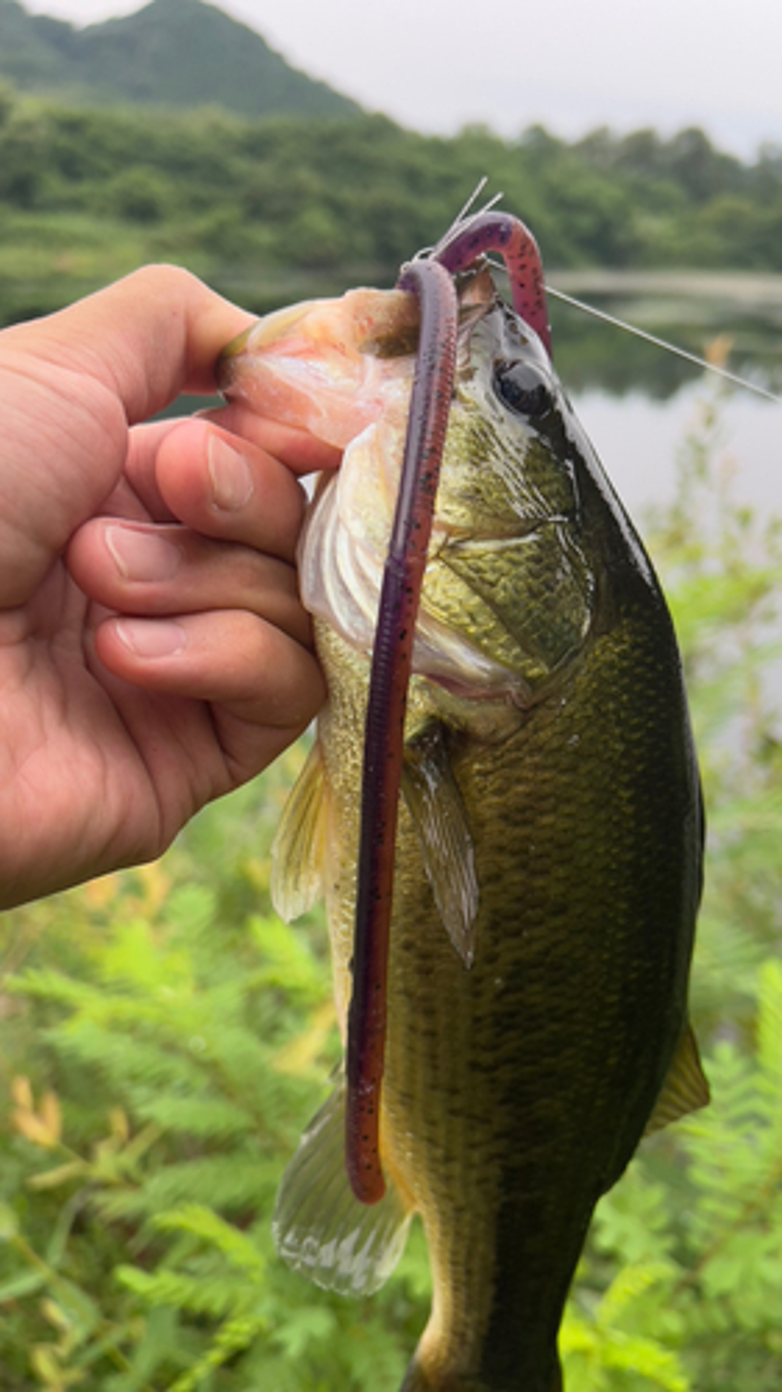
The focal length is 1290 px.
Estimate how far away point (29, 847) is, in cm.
28.8
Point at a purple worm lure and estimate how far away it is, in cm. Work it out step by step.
Pixel: (396, 647)
Edges: (354, 1190), (471, 221)
Span in the image = sqrt((471 - 354)^2 + (1190 - 221)^2) = 976 px
True span ≈ 16.0 cm
Distance from the camera = focal length * true span / span in the image = 1290 * 16.0 / 976 = 21.1 cm
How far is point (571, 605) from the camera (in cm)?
26.6
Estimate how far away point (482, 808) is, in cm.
26.6
